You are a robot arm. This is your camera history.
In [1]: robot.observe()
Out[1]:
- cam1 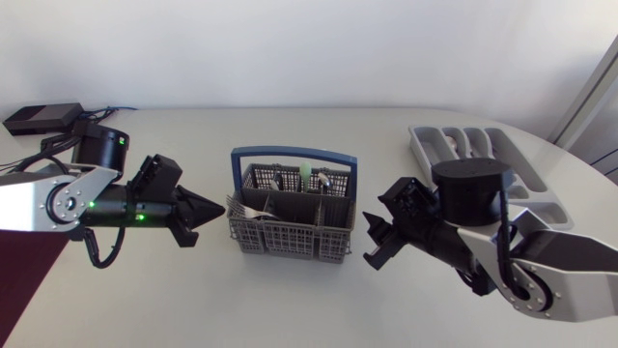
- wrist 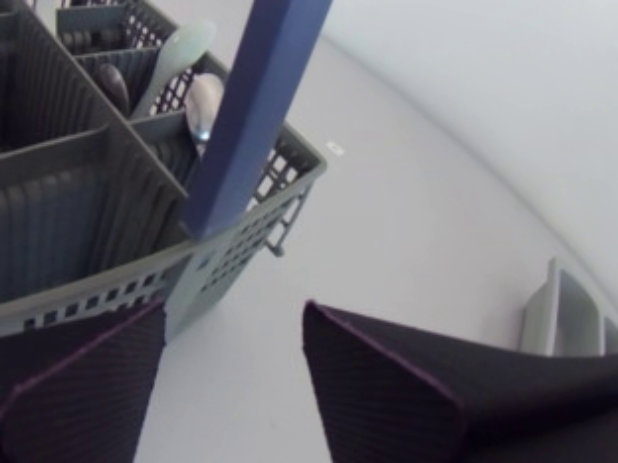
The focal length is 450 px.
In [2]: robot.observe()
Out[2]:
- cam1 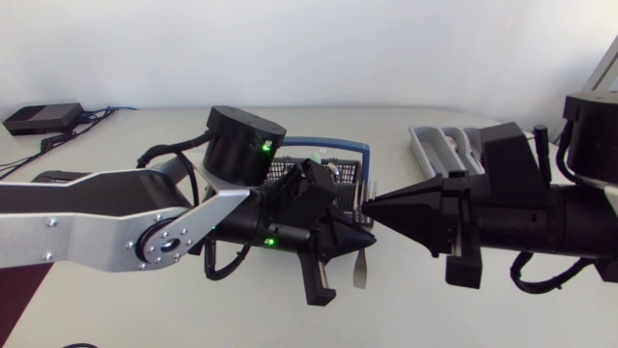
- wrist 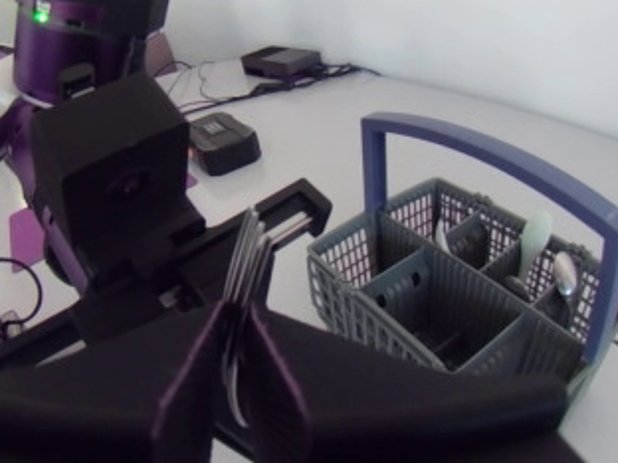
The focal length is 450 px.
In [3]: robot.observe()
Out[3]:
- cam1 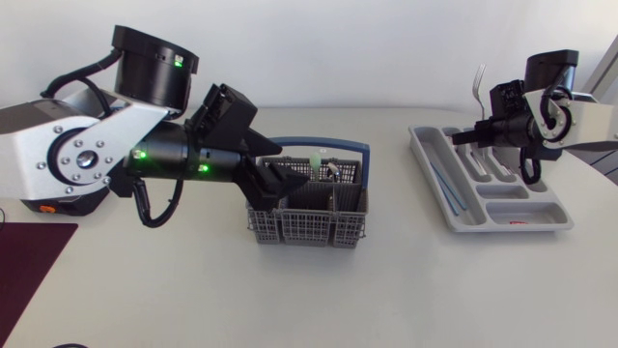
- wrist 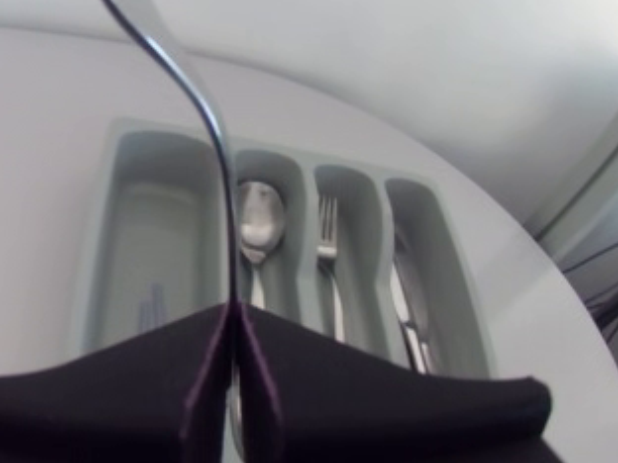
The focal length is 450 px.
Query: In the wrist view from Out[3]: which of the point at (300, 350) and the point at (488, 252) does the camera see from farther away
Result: the point at (488, 252)
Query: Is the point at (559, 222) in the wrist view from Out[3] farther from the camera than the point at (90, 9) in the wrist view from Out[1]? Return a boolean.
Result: true
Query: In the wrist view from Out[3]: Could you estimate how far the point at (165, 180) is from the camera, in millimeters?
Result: 341 millimetres
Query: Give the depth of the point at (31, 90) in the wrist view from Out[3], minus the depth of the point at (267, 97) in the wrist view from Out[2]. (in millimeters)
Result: -687 millimetres
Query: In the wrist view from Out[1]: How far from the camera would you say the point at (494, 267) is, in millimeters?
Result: 463 millimetres
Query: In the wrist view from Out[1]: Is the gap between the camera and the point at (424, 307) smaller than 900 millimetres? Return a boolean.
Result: true
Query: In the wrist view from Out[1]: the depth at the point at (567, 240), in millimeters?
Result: 640 millimetres
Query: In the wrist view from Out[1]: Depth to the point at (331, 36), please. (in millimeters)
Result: 674 millimetres
